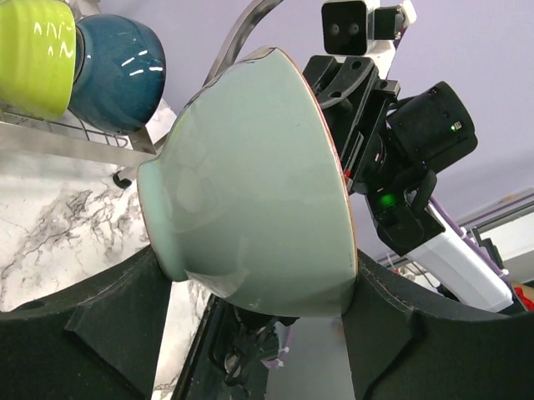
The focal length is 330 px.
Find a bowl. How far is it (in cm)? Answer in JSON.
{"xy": [244, 197], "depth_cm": 10.0}
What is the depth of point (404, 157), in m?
0.31
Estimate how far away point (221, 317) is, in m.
0.45
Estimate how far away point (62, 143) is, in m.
0.29
